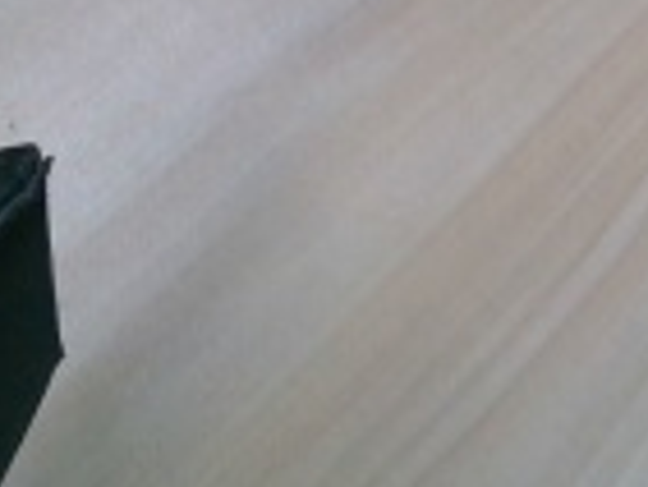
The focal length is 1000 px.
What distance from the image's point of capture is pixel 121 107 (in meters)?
0.165

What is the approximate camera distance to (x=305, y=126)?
172 millimetres

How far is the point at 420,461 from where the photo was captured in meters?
0.165

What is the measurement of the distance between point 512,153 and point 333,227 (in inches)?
1.48

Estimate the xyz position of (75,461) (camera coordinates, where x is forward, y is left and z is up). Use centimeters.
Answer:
(15.1, 3.7, -3.2)

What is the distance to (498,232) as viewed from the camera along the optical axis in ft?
0.583

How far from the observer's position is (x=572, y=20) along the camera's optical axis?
0.193 meters

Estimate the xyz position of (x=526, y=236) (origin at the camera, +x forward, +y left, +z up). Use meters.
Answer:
(0.179, -0.036, 0.001)

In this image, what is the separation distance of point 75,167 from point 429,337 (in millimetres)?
65

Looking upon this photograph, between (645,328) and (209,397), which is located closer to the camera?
(209,397)

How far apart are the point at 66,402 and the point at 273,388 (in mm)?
32

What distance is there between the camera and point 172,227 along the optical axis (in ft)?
0.532

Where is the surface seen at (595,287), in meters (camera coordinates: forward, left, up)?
(0.180, -0.048, -0.008)

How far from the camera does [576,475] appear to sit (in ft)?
0.561

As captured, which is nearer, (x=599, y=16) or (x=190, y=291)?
(x=190, y=291)

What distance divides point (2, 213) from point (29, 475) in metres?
0.074

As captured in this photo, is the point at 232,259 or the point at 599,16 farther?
the point at 599,16

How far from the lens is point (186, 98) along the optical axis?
16.8 cm

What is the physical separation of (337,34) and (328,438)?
0.231 ft

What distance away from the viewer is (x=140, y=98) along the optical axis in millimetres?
166
